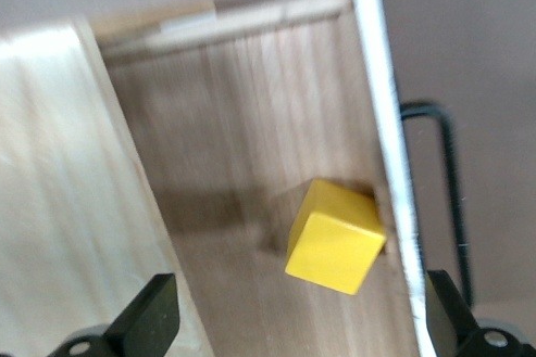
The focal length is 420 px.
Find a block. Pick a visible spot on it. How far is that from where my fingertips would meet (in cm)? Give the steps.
Where the fingertips would meet: at (302, 278), depth ~ 16.4 cm
Block: at (336, 239), depth ~ 27.1 cm
Forward = object depth - fingertip depth = 27.1 - 16.4 = 10.7 cm
Right of the fingertips ~ 1.5 cm
Down from the fingertips ~ 1.4 cm
Straight-line distance = sqrt(forward**2 + right**2 + down**2) = sqrt(10.7**2 + 1.5**2 + 1.4**2) = 10.9 cm
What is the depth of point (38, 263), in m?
0.254
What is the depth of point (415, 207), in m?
0.446
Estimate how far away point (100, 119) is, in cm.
22.3
